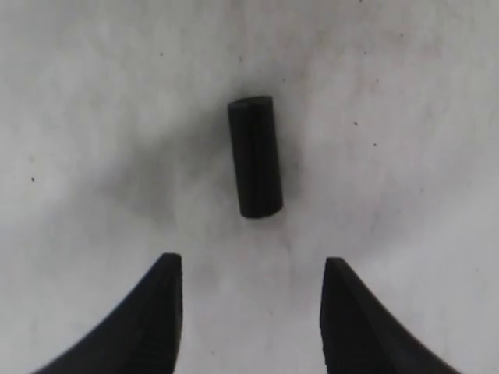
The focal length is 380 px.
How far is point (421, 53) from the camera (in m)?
0.142
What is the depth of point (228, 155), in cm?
13.8
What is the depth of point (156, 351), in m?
0.090
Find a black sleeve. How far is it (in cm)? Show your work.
Pixel: (254, 167)
Opposite edges: (249, 98), (262, 216)
Span in pixels = √((262 − 249)² + (216 − 98)²) = 119 px
Actual span ≈ 4.1 cm
Distance from the camera = focal length × actual span / span in pixels = 380 × 4.1 / 119 = 13.1 cm
